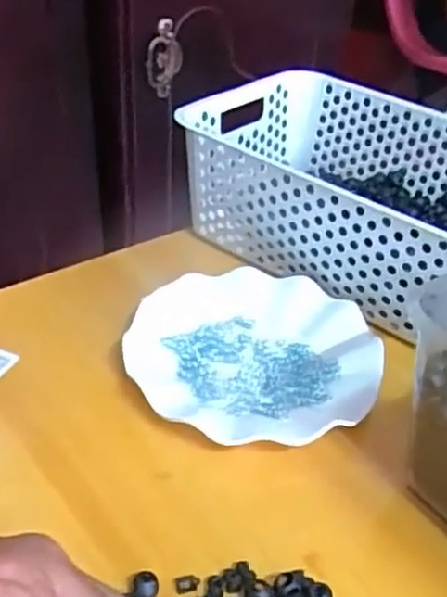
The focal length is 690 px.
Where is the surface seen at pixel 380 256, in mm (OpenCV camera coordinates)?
(118, -31, 519)

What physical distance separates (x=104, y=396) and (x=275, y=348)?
0.14m

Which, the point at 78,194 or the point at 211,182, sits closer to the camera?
the point at 211,182

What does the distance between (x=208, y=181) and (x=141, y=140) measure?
34.2 centimetres

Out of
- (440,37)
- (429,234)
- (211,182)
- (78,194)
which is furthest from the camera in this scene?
(440,37)

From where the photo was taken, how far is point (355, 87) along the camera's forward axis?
0.70m

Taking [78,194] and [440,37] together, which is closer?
[78,194]

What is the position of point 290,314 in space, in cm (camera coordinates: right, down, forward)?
(5.4, 1.4, 55.4)

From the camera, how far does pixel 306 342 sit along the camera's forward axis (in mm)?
535

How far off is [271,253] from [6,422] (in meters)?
0.26

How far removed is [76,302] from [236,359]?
0.476 ft

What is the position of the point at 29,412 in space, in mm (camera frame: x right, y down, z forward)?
(-132, 79, 477)

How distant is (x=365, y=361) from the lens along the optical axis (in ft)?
1.66

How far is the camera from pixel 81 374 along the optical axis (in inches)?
19.80

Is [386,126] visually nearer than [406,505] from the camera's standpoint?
No

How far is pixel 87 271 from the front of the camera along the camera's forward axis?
61.0 centimetres

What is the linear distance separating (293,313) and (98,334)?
15.4 centimetres

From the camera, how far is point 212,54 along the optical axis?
939 millimetres

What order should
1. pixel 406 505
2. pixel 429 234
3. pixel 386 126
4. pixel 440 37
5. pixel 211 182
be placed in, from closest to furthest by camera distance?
1. pixel 406 505
2. pixel 429 234
3. pixel 211 182
4. pixel 386 126
5. pixel 440 37

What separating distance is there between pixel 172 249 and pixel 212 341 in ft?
0.46

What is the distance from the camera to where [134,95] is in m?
0.89

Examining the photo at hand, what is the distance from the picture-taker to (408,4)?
1316mm

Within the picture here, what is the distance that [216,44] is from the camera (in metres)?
0.94
